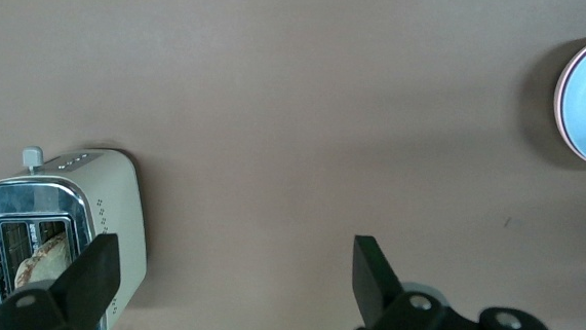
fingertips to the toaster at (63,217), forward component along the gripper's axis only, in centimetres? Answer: 32.4 cm
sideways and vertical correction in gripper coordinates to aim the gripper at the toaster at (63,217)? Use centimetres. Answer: 23.9 cm to the left, then 10.2 cm down
